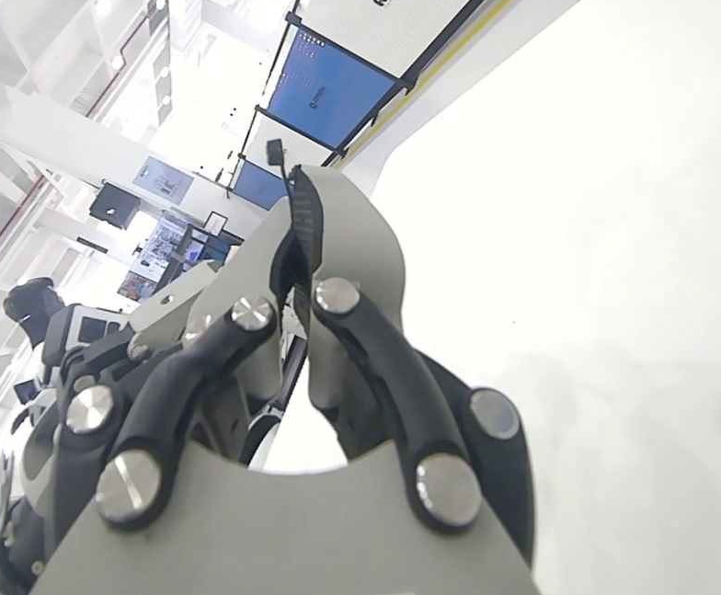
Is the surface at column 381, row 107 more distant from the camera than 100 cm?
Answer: Yes
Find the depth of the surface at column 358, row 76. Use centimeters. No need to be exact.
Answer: 310 cm
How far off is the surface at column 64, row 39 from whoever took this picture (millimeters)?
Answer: 5047 mm
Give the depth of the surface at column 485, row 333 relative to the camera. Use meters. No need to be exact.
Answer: 0.32 m
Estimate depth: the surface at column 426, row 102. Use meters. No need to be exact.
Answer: 2.59 m
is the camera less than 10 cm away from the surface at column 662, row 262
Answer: No
